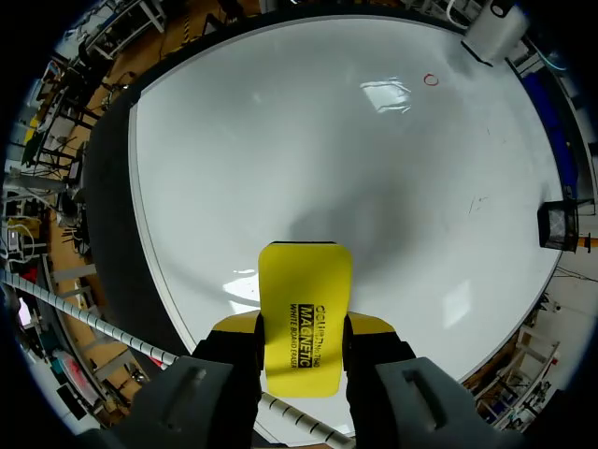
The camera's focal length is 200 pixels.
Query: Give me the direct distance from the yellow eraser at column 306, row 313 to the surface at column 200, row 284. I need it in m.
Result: 0.119m
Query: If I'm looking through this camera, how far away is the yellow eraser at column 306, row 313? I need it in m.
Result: 0.092m
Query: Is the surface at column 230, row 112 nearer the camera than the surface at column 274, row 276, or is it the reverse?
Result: the surface at column 274, row 276
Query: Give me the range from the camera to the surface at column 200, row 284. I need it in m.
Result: 0.160m
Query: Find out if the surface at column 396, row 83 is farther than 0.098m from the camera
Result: yep
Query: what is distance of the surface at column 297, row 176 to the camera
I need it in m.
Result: 0.158m
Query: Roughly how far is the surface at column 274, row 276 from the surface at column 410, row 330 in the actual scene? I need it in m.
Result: 0.159m
